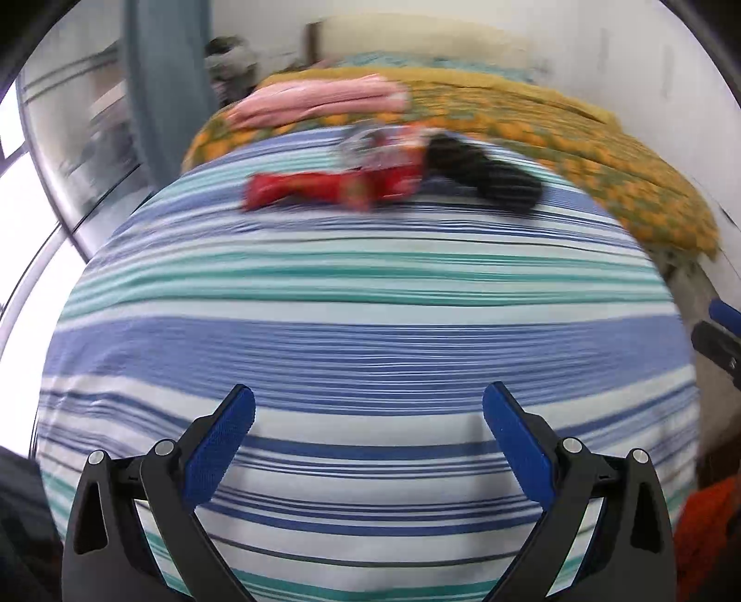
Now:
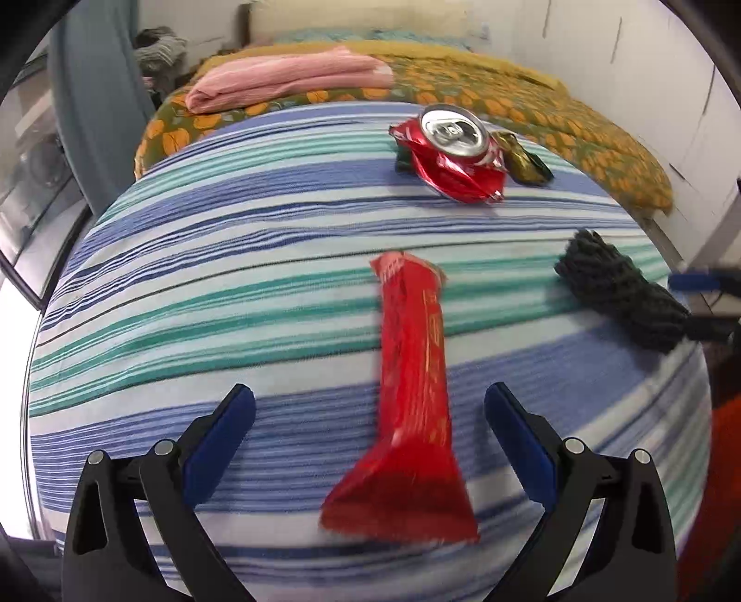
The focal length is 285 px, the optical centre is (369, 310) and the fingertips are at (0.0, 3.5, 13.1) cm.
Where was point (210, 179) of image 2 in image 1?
[220, 185]
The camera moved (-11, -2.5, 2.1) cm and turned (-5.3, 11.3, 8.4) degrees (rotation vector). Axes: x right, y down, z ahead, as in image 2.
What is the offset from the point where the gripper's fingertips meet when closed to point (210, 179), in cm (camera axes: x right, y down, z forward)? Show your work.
Same point in image 1: (220, 185)
Lens distortion: too large to triangulate
Depth by eye ~ 21.2 cm
Right of the camera ~ -14.6 cm
Down from the camera ~ -12.1 cm
From the fingertips = (right, down, depth) - fingertips = (-14.6, -12.1, 21.2) - (0.0, 3.5, 13.1) = (-14.6, -15.6, 8.1) cm
Would closing now pinch that exact spot? no
